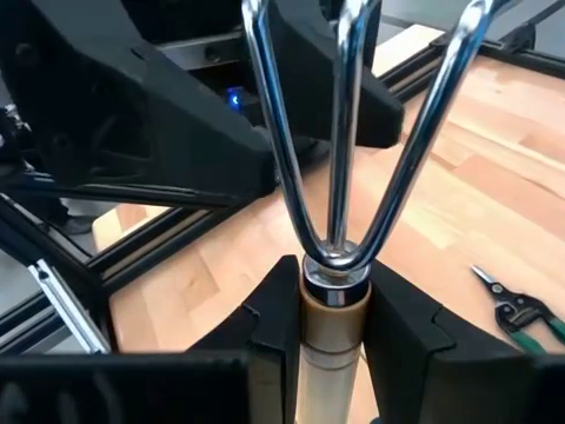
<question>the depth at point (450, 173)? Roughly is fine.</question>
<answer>approx. 19 in</answer>
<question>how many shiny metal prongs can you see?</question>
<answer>there are three shiny metal prongs.</answer>
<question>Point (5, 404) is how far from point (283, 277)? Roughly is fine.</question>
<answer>approx. 2 in</answer>
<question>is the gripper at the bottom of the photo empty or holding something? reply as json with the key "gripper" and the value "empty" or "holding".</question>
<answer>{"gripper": "holding"}</answer>
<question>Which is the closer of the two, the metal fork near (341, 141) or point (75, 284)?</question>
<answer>the metal fork near (341, 141)</answer>
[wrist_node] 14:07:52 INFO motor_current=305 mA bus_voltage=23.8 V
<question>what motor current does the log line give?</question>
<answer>the log line gives a motor current of 305 mA.</answer>
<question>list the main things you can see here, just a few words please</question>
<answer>pronged metal tool, black gripper, green-handled shears, wooden tabletop</answer>
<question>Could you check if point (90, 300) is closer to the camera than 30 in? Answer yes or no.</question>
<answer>yes</answer>
